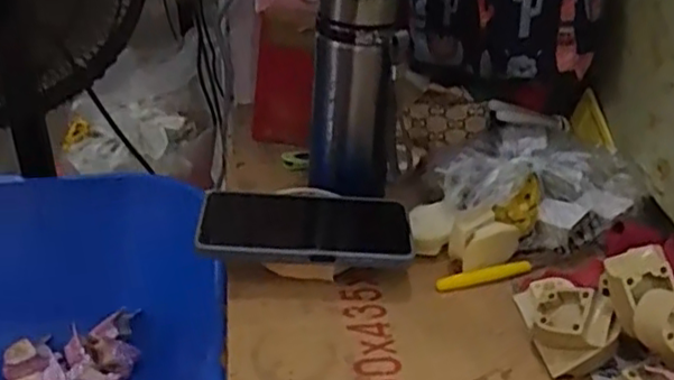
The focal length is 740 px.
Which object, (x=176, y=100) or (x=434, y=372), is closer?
(x=434, y=372)

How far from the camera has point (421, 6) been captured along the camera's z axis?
0.639m

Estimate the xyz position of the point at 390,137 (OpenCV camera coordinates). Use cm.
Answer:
(4.6, -4.5, 63.1)

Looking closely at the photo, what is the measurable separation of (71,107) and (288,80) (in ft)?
2.374

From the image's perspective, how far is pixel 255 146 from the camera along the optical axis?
2.505 feet

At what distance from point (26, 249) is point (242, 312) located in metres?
0.417

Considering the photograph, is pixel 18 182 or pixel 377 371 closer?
pixel 377 371

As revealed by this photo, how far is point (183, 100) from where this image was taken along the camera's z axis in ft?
5.420

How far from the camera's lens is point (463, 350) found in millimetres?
514

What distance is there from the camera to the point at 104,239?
0.815 metres

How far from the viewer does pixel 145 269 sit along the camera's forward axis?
2.713 feet

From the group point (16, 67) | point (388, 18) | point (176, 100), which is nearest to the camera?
point (388, 18)

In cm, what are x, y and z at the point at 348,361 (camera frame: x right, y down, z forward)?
(0.8, 11.5, 49.8)

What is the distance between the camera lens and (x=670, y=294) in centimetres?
47.0

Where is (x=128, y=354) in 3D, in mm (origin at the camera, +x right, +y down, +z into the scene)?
(-218, 173, 776)

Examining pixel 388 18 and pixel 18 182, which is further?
pixel 18 182

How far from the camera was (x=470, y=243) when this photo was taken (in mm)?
570

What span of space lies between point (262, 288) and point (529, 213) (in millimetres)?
222

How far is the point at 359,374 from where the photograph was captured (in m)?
0.488

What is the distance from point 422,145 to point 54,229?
417mm

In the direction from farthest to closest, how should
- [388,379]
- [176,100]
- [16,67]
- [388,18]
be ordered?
1. [176,100]
2. [16,67]
3. [388,18]
4. [388,379]

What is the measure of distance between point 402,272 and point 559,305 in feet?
0.404

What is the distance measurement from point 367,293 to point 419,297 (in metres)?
0.040
